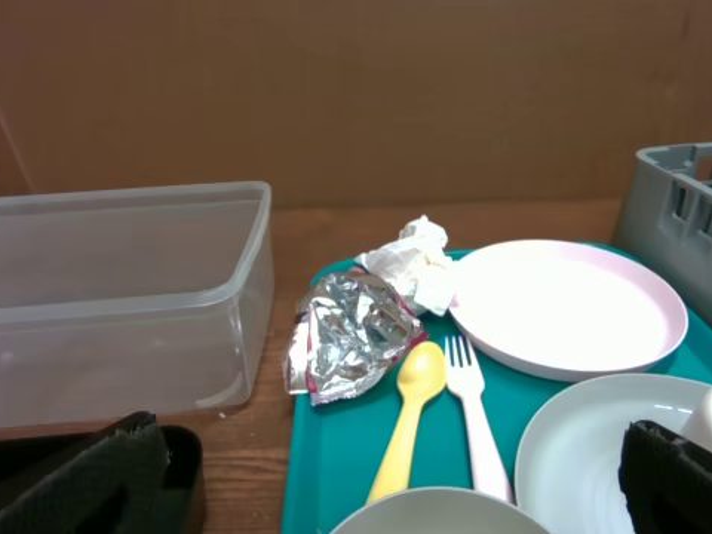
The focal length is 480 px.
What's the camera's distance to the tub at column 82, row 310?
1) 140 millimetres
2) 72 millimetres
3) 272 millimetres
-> 3) 272 millimetres
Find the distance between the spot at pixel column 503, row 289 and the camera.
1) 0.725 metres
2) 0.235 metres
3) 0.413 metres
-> 3) 0.413 metres
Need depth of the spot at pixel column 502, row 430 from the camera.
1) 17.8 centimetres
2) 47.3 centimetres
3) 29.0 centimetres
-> 3) 29.0 centimetres
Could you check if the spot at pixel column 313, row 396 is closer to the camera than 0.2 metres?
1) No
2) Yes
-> 1) No
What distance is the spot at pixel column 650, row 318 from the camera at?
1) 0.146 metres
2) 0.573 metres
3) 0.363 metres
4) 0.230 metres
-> 3) 0.363 metres
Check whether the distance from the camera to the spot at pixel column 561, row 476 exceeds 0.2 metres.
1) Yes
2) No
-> 1) Yes
